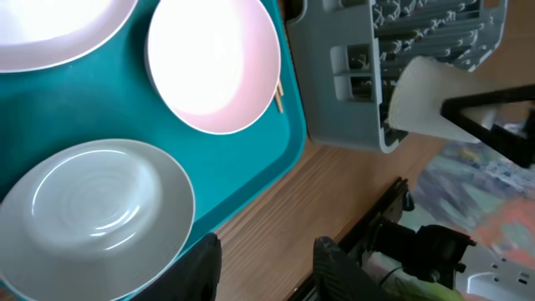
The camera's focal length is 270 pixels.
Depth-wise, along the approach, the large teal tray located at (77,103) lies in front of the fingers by 5 inches.
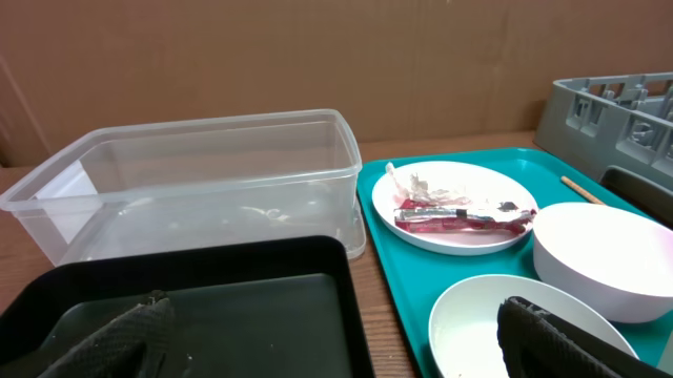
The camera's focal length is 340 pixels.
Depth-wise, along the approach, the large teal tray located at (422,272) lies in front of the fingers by 8 inches.
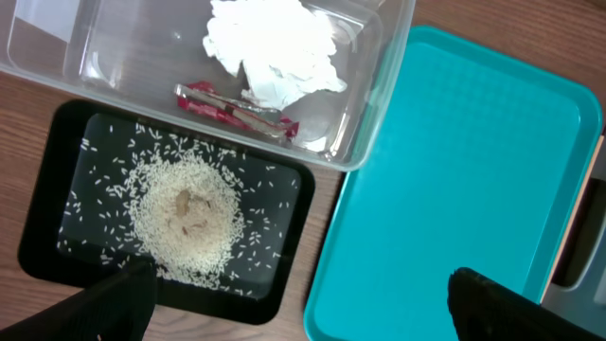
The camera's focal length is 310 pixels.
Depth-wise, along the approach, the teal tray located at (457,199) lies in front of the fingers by 11 inches.
